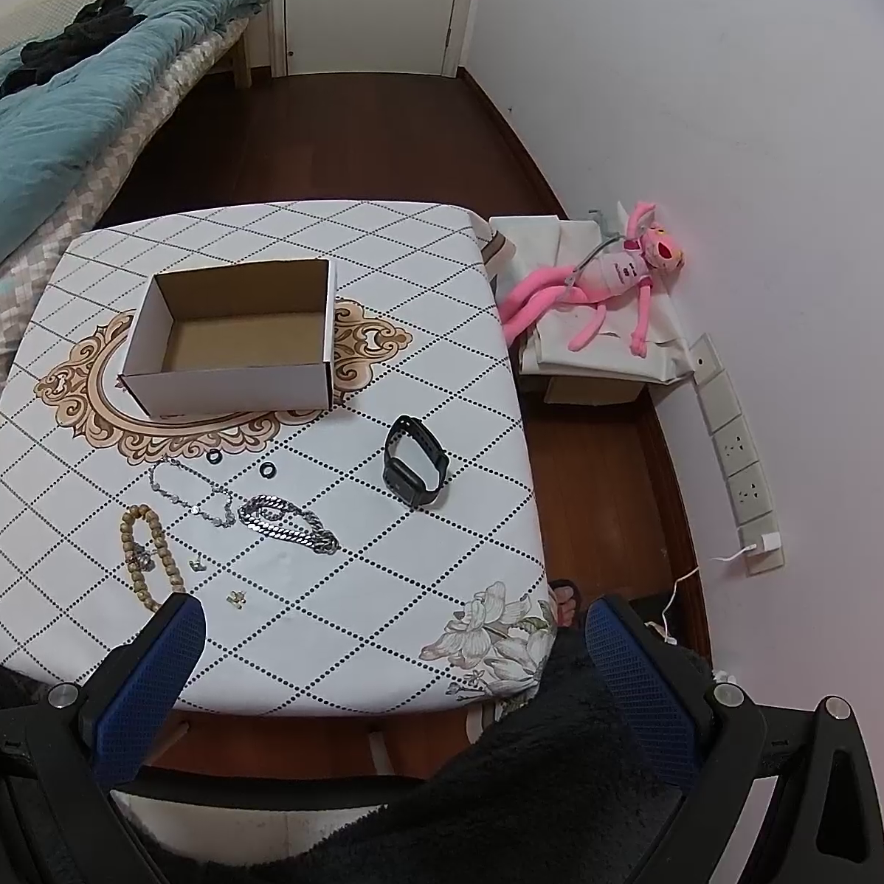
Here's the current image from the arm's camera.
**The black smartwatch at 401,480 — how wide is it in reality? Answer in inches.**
Around 2.4 in across.

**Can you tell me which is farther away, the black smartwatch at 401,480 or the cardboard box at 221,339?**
the cardboard box

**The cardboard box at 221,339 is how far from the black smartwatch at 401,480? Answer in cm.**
Around 23.1 cm.

